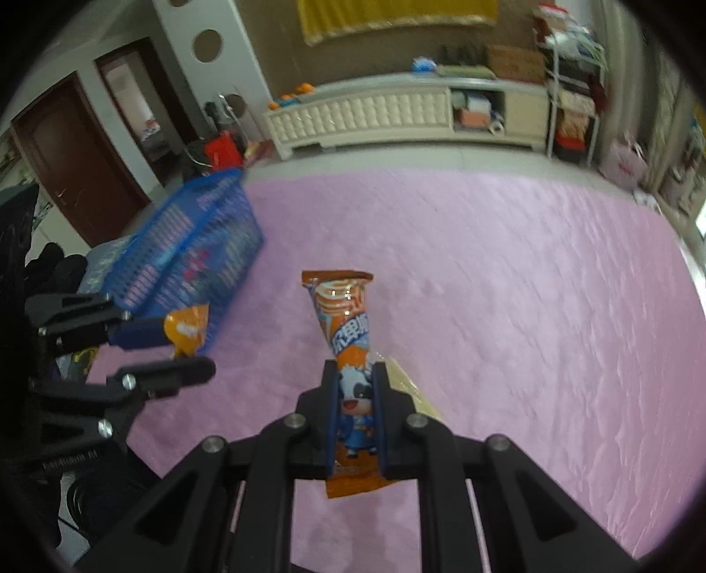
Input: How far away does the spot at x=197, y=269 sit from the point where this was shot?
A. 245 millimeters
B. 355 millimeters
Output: A
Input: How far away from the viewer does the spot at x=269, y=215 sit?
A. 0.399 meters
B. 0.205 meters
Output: A
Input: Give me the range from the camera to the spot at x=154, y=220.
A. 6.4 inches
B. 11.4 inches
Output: B
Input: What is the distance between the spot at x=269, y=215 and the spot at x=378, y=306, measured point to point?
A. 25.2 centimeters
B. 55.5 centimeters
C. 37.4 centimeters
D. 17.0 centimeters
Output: A
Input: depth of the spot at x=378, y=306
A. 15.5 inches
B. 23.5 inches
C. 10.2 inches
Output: C
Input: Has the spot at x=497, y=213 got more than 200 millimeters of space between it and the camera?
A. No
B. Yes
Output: B
